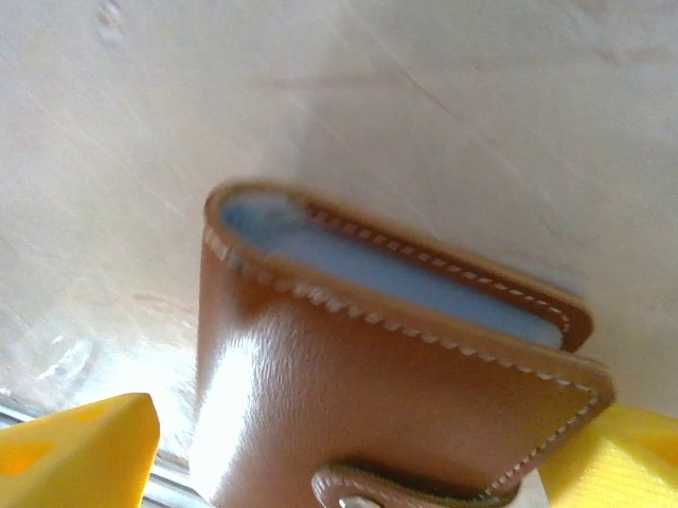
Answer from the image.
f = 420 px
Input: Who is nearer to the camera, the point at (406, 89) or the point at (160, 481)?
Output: the point at (406, 89)
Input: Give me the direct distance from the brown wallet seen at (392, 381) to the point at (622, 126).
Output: 2.1 inches
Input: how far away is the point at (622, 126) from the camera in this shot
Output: 2.4 inches
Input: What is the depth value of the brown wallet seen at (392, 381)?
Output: 2.7 inches
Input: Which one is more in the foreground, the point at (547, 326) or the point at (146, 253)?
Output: the point at (547, 326)
